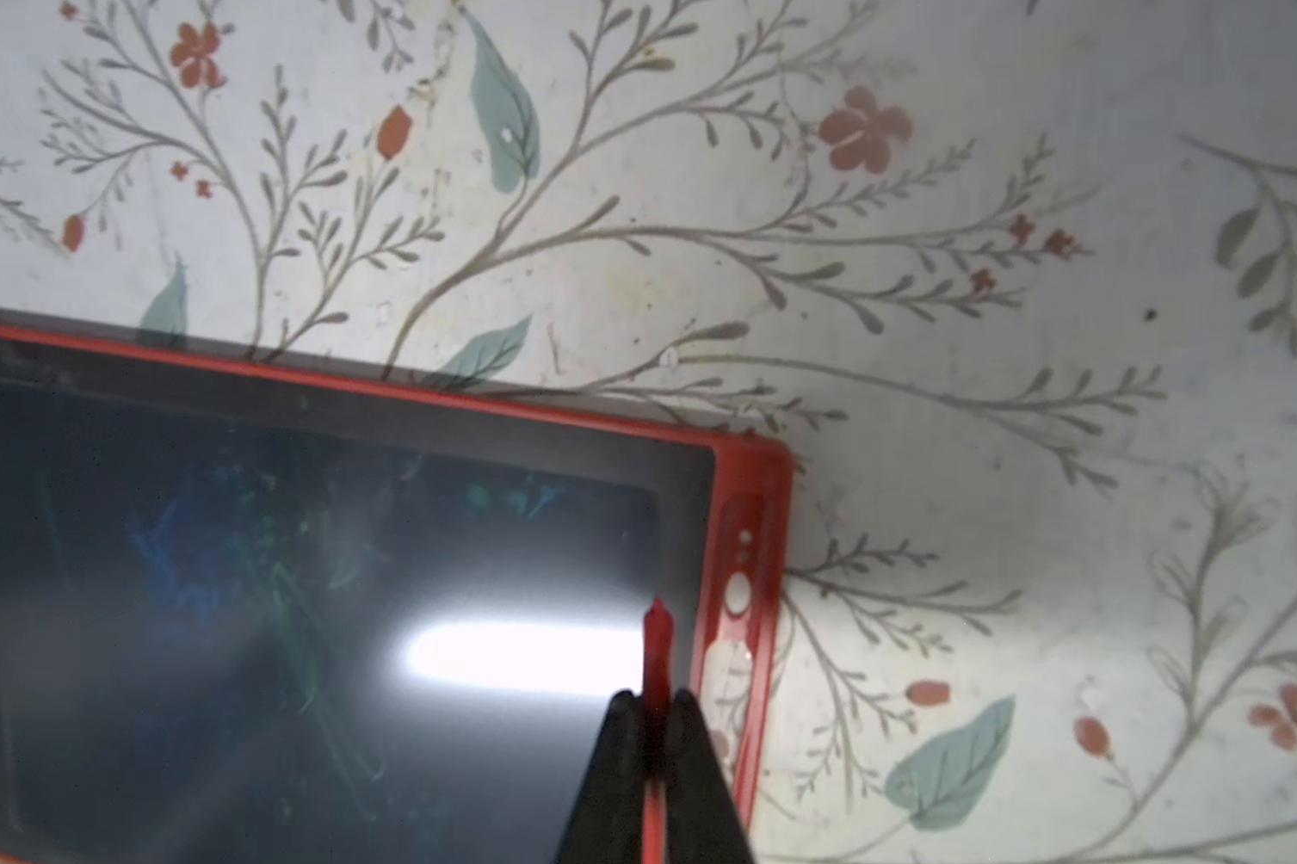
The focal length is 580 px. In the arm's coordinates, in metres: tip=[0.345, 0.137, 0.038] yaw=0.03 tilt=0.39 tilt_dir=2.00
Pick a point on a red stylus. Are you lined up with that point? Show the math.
Red stylus: pixel (656, 638)
Spot straight below the gripper: (683, 641)
Offset right in the picture ≈ -0.003 m
Offset up in the picture ≈ 0.011 m
Picture right, in the arm's axes = (cos(yaw), sin(yaw)) = (cos(0.03), sin(0.03)) = (1.000, 0.030)
Picture up, in the arm's axes = (-sin(yaw), cos(yaw)) = (-0.030, 1.000)
Move = offset right · picture right + offset up · picture up = -0.003 · (1.000, 0.030) + 0.011 · (-0.030, 1.000) = (-0.003, 0.011) m
New position = tip + move = (0.345, 0.137) + (-0.003, 0.011) = (0.342, 0.148) m
Length of the move = √((-0.003)² + 0.011²) = 0.011 m
Lined up (within 0.02 m)? 0.011 < 0.02, so yes
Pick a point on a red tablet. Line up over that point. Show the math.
Red tablet: pixel (216, 603)
Spot straight below the gripper: (683, 641)
Offset right in the picture ≈ -0.114 m
Offset up in the picture ≈ -0.003 m
Picture right, in the arm's axes = (cos(yaw), sin(yaw)) = (cos(0.03), sin(0.03)) = (1.000, 0.030)
Picture up, in the arm's axes = (-sin(yaw), cos(yaw)) = (-0.030, 1.000)
Move = offset right · picture right + offset up · picture up = -0.114 · (1.000, 0.030) + (-0.003) · (-0.030, 1.000) = (-0.114, -0.006) m
New position = tip + move = (0.345, 0.137) + (-0.114, -0.006) = (0.231, 0.131) m
Length of the move = √((-0.114)² + (-0.006)²) = 0.114 m
Lined up to begin with (within 0.02 m)? 0.114 ≥ 0.02, so no
